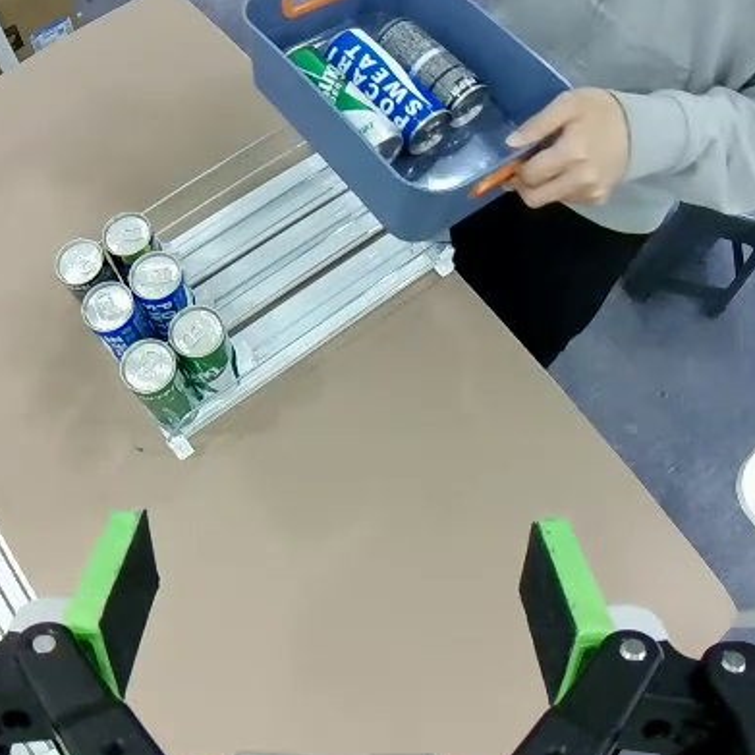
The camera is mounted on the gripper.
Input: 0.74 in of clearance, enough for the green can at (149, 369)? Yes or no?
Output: No
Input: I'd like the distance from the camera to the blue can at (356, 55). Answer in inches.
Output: About 23.6 in
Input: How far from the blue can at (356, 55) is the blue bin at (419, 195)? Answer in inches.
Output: About 7.1 in
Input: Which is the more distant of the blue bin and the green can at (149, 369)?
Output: The green can
